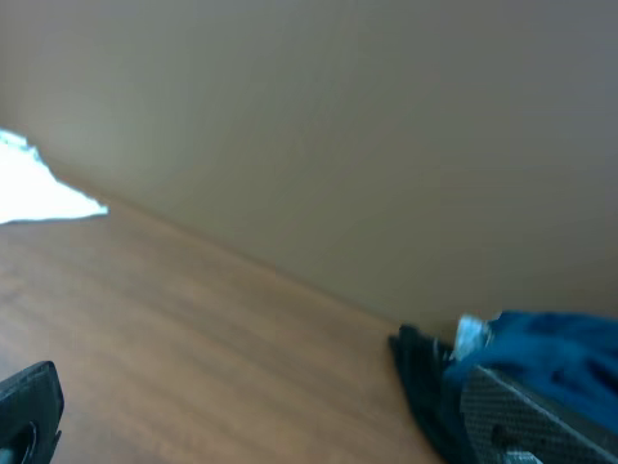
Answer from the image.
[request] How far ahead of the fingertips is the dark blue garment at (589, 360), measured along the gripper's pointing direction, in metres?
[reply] 0.221 m
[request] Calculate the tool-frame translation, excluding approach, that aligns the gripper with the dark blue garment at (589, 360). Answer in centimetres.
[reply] 28.4 cm right / 18.9 cm down
